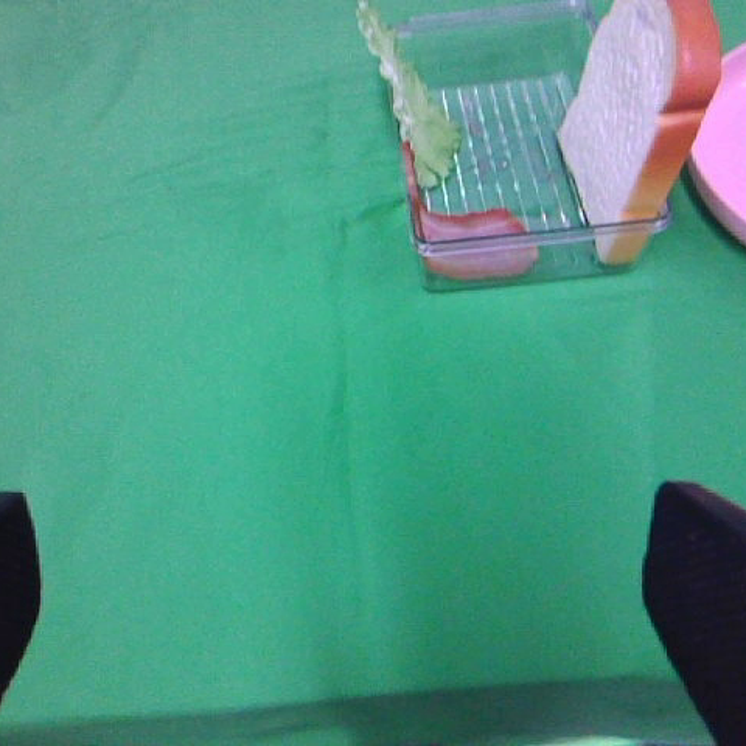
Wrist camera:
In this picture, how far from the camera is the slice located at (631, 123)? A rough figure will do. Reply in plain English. The slice located at (631, 123) appears at a camera distance of 383 millimetres.
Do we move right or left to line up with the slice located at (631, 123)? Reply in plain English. In the photo, the slice located at (631, 123) is found to the right of the gripper.
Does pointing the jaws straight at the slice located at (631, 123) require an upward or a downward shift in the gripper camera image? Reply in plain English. To face the slice located at (631, 123) head-on, the arm should shift in its camera frame up.
